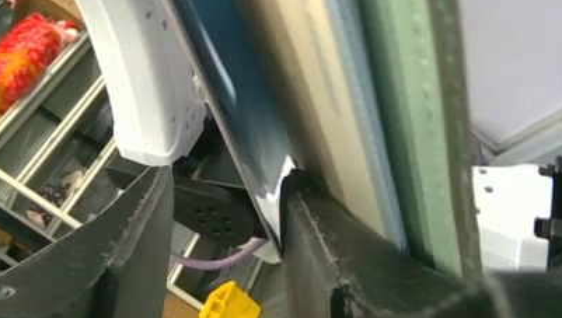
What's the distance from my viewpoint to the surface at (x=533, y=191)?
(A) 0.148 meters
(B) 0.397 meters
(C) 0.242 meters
(B) 0.397 meters
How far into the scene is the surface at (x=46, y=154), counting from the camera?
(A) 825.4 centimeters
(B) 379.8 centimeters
(B) 379.8 centimeters
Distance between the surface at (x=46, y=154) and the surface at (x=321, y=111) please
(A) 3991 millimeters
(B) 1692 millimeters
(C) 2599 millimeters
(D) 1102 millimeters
(A) 3991 millimeters
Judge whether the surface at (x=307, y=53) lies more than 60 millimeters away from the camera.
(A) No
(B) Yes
(B) Yes
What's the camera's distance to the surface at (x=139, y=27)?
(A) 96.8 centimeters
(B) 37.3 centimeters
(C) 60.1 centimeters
(B) 37.3 centimeters
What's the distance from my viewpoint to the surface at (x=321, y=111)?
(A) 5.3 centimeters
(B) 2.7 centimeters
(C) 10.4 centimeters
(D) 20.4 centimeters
(C) 10.4 centimeters
